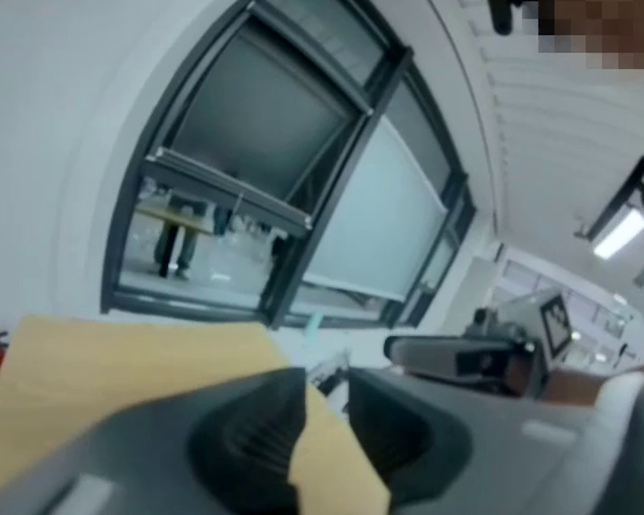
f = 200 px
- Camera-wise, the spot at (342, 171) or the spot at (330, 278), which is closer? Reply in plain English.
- Between the spot at (342, 171) and the spot at (330, 278), the one that comes first in depth is the spot at (342, 171).
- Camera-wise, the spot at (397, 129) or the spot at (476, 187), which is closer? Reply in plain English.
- Between the spot at (397, 129) and the spot at (476, 187), the one that comes first in depth is the spot at (397, 129).
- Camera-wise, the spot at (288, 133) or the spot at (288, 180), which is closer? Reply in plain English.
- Between the spot at (288, 133) and the spot at (288, 180), the one that comes first in depth is the spot at (288, 133).
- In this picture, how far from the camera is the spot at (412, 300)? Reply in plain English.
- In camera coordinates, the spot at (412, 300) has a depth of 2.82 m.
